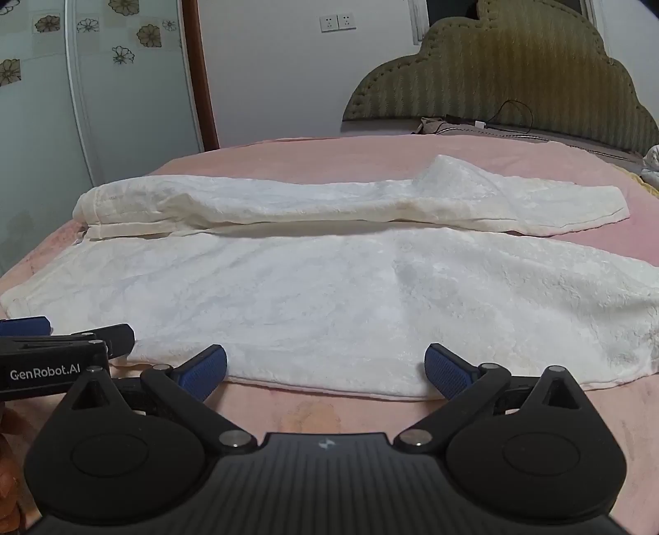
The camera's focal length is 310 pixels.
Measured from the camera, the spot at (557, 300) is 17.4 centimeters away.
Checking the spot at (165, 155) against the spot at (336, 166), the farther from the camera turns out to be the spot at (165, 155).
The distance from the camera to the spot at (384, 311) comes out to 19.9 centimeters.
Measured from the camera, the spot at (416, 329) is 18.3 centimeters away.
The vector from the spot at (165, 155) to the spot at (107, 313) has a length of 134.5 centimeters.
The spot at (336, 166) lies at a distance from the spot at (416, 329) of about 37.3 centimeters.
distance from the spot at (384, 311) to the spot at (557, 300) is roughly 12.7 centimeters
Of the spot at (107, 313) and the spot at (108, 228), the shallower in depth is the spot at (107, 313).
